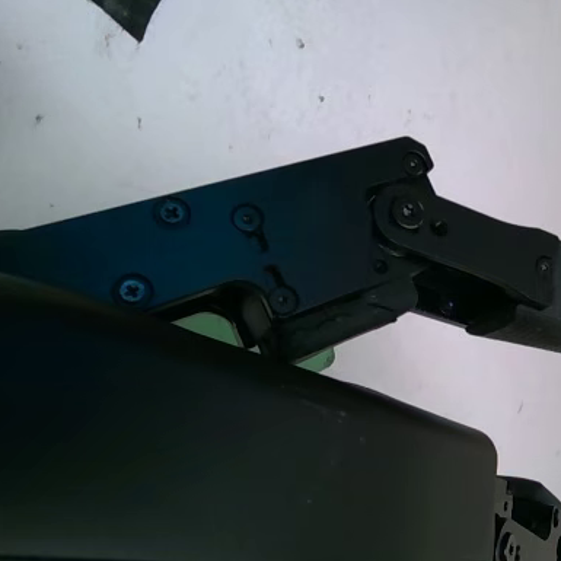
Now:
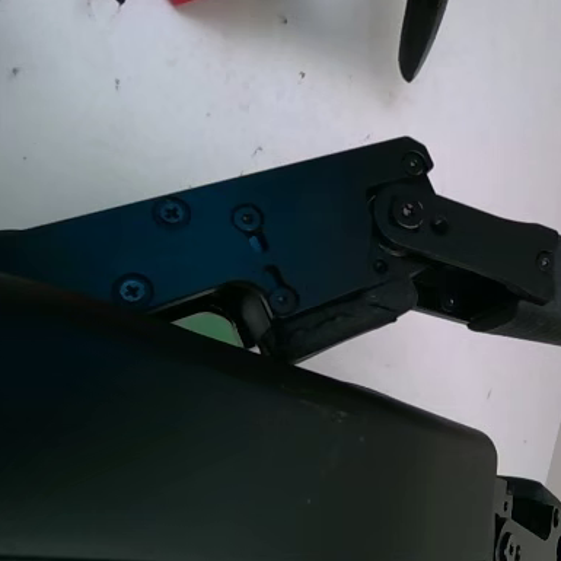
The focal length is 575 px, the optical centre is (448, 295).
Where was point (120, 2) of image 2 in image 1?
[138, 40]
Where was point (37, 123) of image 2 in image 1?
[61, 169]
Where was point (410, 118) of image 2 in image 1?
[427, 132]
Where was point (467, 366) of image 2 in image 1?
[496, 382]
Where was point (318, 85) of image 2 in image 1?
[337, 108]
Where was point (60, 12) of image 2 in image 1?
[80, 54]
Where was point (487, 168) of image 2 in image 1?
[506, 179]
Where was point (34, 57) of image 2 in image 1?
[56, 102]
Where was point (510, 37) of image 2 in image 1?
[522, 45]
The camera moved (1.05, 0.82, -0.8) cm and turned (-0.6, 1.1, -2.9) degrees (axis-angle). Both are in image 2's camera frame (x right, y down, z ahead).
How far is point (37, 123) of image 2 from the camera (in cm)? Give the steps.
In image 1: (61, 169)
Lens distortion: too large to triangulate
Depth by eye: about 18.8 cm
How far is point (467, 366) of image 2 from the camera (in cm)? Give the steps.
In image 1: (496, 382)
Lens distortion: small
Corrected for the turn = (496, 382) rotated by (0.6, -1.1, 2.9) degrees = (481, 378)
Shift in x = 481 - 467 = 14 px
Pixels from centre = 481 - 448 = 33 px
Depth = (focal length * move right - pixels from centre * move ahead) / shift = (575 * 1.05 - 33 * (-0.8)) / 14 = (603.75 - (-26.4)) / 14 = 630.15 / 14 = 45.0 cm
